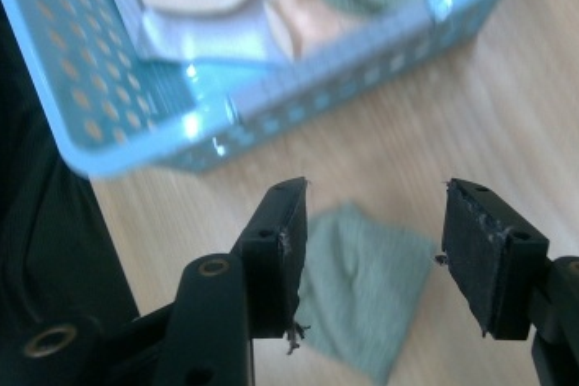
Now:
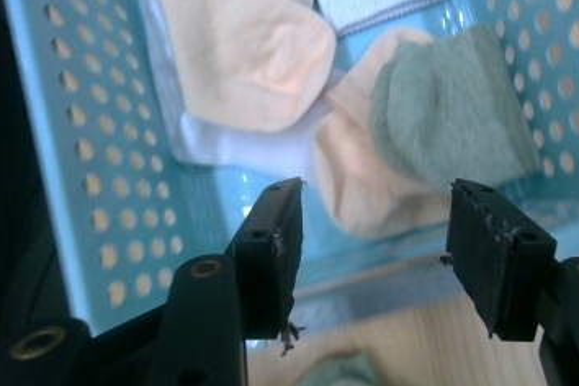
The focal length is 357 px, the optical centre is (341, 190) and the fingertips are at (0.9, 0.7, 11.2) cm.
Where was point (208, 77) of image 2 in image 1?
out of view
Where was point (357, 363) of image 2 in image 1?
[345, 211]
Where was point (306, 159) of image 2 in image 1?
[265, 37]
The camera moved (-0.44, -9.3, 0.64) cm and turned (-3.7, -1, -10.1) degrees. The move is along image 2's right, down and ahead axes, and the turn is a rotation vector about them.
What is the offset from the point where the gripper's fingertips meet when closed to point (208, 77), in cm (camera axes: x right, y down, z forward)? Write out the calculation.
Same point in image 1: out of view, so can't triangulate
Depth by eye: about 18.8 cm
Right of the camera = (x - centre x) * depth / focal length = (208 - 341) * 18.8 / 357 = -7.0 cm
Down from the camera = (y - centre y) * depth / focal length = (77 - 190) * 18.8 / 357 = -6.0 cm
From the fingertips = (right, down, depth) - fingertips = (-7.0, -6.0, 18.8) - (0.9, 0.7, 11.2) = (-7.9, -6.7, 7.6) cm
Between the fingers? no
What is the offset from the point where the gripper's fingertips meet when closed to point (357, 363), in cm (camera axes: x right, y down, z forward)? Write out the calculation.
Same point in image 1: (345, 211)
Lens distortion: small
Corrected for the turn = (345, 211) rotated by (3.7, 1, 10.1) degrees = (349, 189)
Disparity in y = 189 - 363 = -174 px
Pixels from centre = 189 - 190 = -1 px
Depth = (focal length * move down - pixels from centre * move ahead) / disparity = (357 * (-9.3) - (-1) * 0.64) / (-174) = (-3320.1 - (-0.64)) / (-174) = -3319.46 / (-174) = 19.1 cm
Right of the camera = (x - centre x) * depth / focal length = (357 - 341) * 19.1 / 357 = 0.9 cm
Down from the camera = (y - centre y) * depth / focal length = (363 - 190) * 19.1 / 357 = 9.3 cm
From the fingertips = (right, down, depth) - fingertips = (0.9, 9.3, 19.1) - (0.9, 0.7, 11.2) = (0.0, 8.6, 7.9) cm
Between the fingers? no
